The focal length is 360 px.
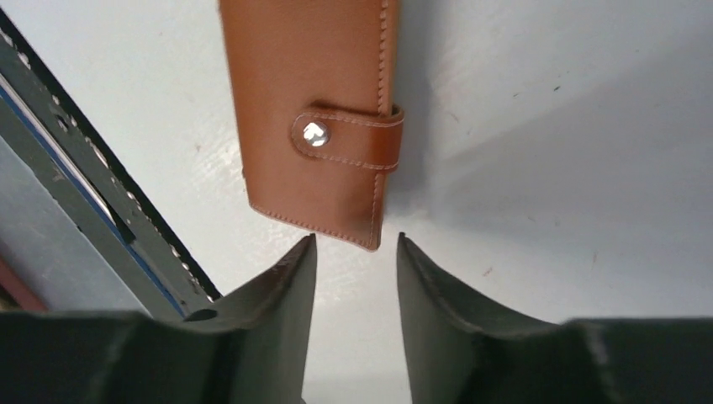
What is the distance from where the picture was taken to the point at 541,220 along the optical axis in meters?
0.136

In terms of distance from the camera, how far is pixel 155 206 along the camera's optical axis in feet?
0.867

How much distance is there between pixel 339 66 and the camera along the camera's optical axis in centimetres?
12.1

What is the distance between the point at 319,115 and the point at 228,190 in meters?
0.109

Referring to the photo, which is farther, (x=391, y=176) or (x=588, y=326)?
(x=391, y=176)

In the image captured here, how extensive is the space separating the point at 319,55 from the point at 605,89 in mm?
90

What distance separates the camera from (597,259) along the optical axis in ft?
0.438

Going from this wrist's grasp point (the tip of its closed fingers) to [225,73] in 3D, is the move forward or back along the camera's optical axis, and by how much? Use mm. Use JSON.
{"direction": "forward", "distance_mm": 23}

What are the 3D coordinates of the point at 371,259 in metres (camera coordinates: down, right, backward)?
(0.030, 0.006, -0.189)

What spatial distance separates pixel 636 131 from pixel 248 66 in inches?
5.28

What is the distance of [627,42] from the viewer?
0.328 ft

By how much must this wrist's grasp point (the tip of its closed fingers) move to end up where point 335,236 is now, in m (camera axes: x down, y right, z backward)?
(-0.002, -0.009, -0.014)

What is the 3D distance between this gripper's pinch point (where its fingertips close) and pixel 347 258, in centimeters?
4.9

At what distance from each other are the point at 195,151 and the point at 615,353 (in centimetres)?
22.1

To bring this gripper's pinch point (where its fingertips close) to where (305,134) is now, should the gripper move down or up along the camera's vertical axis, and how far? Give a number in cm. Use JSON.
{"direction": "up", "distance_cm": 4.2}

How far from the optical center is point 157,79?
0.197 m

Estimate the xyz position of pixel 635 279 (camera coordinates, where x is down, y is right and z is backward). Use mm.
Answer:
(28, 100, -130)

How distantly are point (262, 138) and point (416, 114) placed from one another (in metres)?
0.065

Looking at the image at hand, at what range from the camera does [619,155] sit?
0.114 m

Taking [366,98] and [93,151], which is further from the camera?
[93,151]

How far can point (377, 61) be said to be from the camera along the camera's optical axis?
0.114 metres

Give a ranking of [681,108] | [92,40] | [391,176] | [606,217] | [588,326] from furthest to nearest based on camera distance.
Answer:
[92,40], [391,176], [606,217], [681,108], [588,326]

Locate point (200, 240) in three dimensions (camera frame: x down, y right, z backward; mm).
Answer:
(27, -114, -258)

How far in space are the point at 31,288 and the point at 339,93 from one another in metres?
0.664

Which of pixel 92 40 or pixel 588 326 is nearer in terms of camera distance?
pixel 588 326

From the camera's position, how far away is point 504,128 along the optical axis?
126 mm

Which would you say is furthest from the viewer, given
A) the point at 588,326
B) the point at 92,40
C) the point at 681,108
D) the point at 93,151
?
the point at 93,151
